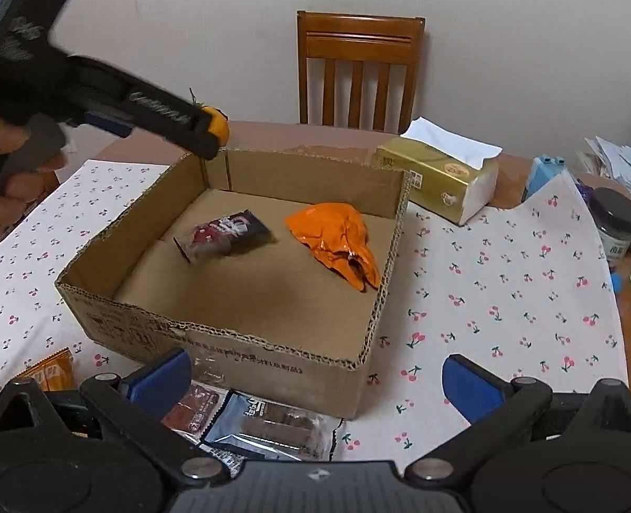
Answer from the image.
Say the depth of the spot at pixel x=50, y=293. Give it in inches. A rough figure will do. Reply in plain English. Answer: The spot at pixel x=50, y=293 is at a depth of 14 inches.
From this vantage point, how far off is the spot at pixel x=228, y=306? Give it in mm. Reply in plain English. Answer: Along the camera's viewing axis, the spot at pixel x=228, y=306 is 337 millimetres out.
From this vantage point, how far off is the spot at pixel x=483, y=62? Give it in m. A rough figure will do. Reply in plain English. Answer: Relative to the camera, the spot at pixel x=483, y=62 sits at a depth of 1.03 metres.
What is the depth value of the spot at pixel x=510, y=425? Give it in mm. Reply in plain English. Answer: Measured from the camera, the spot at pixel x=510, y=425 is 67 millimetres away.
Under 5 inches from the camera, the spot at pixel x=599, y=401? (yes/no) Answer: yes
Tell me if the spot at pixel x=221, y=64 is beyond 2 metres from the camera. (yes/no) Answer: no
